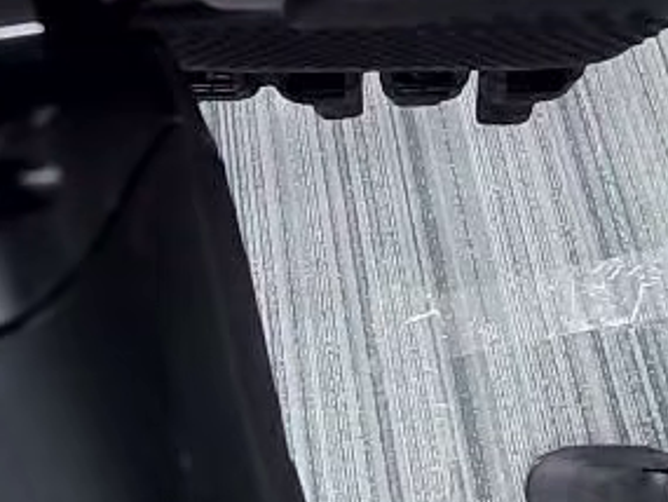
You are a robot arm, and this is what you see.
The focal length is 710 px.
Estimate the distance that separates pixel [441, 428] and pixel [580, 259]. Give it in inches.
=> 7.0in.
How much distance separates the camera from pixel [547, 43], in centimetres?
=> 8.2cm.
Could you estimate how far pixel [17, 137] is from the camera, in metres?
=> 0.042m.
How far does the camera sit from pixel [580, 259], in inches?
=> 22.8in.
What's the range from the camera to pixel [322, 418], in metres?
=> 0.592m.
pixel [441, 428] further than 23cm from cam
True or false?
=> True.
